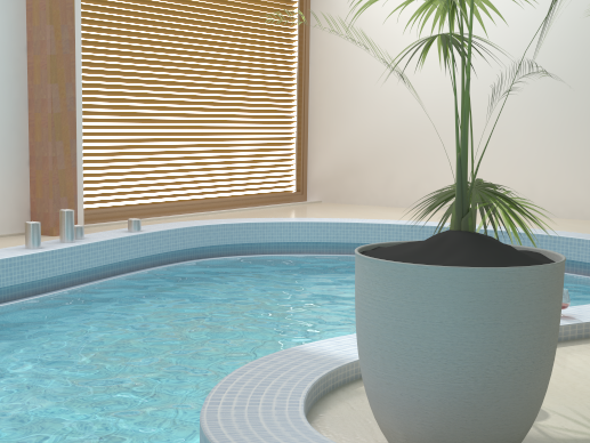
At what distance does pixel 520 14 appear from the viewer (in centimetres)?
1163

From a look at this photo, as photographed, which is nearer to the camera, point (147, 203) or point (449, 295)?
point (449, 295)

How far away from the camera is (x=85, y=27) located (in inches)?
402

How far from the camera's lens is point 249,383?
3759 millimetres

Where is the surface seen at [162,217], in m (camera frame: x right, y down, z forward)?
(-1.39, -0.04, 10.64)

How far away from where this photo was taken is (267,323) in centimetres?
657

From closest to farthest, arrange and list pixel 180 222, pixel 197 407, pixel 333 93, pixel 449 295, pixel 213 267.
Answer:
pixel 449 295 → pixel 197 407 → pixel 213 267 → pixel 180 222 → pixel 333 93

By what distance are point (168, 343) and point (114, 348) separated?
0.33 metres

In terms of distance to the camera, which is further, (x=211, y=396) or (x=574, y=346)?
(x=574, y=346)

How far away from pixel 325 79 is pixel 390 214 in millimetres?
2324

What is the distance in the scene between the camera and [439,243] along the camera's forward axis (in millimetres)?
3172

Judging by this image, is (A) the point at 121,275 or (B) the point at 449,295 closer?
(B) the point at 449,295

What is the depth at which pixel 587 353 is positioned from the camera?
15.5ft

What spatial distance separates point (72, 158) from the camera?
29.9 feet

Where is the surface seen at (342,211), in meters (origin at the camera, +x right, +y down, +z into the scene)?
(0.56, -0.11, 11.94)

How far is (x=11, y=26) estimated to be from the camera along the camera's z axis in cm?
883

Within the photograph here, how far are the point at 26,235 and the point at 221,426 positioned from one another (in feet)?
15.2

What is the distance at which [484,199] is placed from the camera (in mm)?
3747

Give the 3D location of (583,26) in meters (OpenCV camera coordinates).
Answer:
(3.17, -2.13, 11.25)

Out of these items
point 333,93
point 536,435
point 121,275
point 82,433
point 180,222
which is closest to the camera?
point 536,435

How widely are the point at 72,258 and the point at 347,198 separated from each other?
19.2 ft

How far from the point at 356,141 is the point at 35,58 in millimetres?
5041

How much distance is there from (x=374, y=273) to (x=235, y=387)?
0.90 metres
